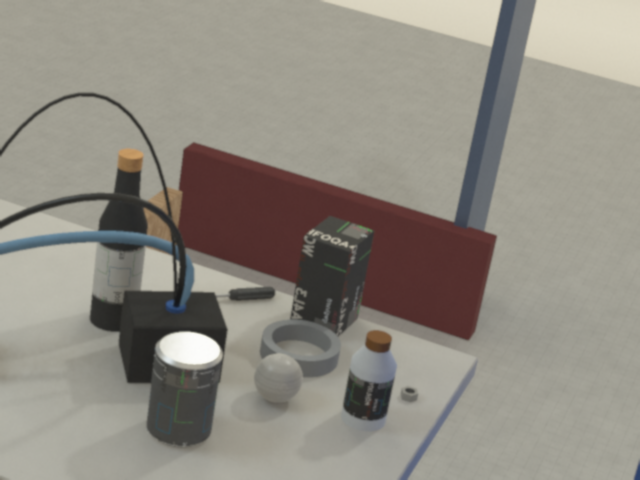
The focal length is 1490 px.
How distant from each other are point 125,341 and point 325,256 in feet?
0.92

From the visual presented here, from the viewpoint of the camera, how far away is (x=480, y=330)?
13.157 feet

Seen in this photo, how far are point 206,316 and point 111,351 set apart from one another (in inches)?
5.35

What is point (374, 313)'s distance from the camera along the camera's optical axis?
4.00 meters

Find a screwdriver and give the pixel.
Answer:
[249,293]

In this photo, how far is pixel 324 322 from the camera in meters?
1.91

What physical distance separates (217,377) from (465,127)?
3.82m

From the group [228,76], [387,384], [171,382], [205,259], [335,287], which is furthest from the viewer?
[228,76]

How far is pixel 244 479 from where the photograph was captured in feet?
5.32

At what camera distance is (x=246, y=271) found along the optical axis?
4.11 metres

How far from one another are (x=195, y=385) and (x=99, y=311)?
0.28 m

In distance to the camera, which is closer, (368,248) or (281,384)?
(281,384)

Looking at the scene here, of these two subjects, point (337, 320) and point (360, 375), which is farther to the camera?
point (337, 320)

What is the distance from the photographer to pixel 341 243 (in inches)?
73.91

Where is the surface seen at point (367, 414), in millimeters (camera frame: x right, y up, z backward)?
(55, -204, -1733)

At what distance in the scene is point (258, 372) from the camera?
1748 mm

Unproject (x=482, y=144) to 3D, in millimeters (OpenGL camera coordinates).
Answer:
(412, 242, -3765)

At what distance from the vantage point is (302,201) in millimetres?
3979
